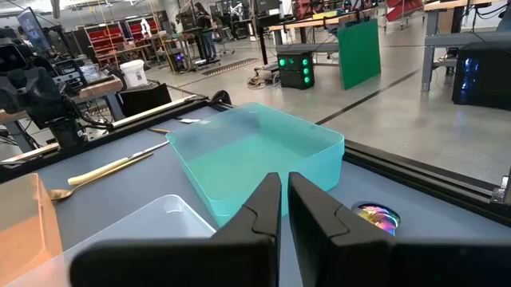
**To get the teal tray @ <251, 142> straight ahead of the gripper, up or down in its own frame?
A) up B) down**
B

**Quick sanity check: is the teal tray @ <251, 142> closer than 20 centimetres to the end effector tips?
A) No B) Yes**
A

